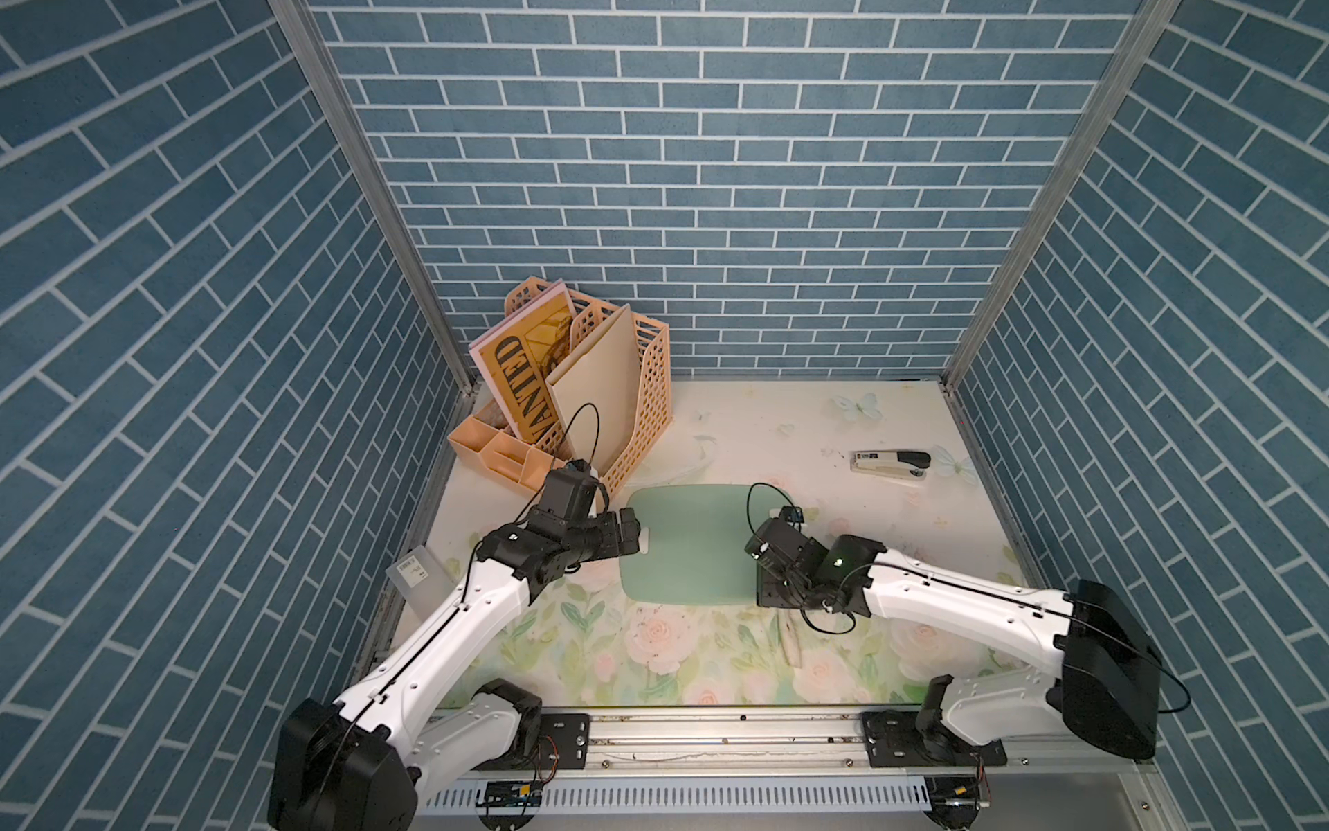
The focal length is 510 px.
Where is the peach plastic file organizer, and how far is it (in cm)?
(531, 288), 104.8 cm
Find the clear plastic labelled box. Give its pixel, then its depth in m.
(410, 577), 0.886 m
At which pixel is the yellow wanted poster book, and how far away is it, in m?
(516, 355), 0.924 m
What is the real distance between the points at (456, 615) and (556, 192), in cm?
73.7
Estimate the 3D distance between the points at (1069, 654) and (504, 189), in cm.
101.8
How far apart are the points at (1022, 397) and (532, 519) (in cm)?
96.2
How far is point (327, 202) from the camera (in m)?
0.80
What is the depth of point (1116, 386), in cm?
79.3
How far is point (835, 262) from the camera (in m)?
1.03
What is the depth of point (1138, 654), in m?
0.45
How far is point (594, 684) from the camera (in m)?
0.81
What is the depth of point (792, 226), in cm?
97.3
